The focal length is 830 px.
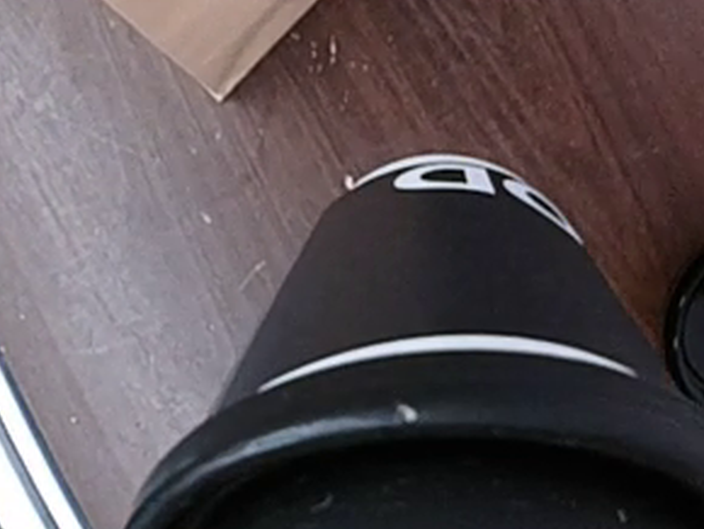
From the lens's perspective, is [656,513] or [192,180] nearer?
[656,513]

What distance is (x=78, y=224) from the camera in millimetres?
362

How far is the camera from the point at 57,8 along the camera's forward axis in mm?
366

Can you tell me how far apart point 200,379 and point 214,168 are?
0.092m

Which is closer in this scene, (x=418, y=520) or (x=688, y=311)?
(x=418, y=520)

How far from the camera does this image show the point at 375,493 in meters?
0.075

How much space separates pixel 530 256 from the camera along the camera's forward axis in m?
0.120

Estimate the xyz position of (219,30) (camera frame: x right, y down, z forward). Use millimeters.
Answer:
(-50, -85, 293)

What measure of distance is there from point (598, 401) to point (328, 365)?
0.091ft

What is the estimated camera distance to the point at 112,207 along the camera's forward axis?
1.184ft

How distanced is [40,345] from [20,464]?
0.189ft

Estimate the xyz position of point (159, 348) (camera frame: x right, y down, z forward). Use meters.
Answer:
(-0.086, 0.037, 0.358)

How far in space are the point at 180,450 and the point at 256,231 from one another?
27.5 cm

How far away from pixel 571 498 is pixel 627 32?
31.8 cm

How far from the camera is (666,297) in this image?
0.342 m

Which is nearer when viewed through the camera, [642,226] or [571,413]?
[571,413]

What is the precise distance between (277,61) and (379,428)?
0.303 meters

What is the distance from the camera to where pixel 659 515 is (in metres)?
0.075

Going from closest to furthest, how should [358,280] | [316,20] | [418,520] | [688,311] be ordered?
[418,520] → [358,280] → [688,311] → [316,20]

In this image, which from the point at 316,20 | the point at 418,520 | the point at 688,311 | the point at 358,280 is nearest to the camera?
the point at 418,520

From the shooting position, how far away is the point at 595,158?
346 mm

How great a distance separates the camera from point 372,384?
0.079 metres

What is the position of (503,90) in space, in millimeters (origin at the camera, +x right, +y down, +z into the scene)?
(65, -76, 350)
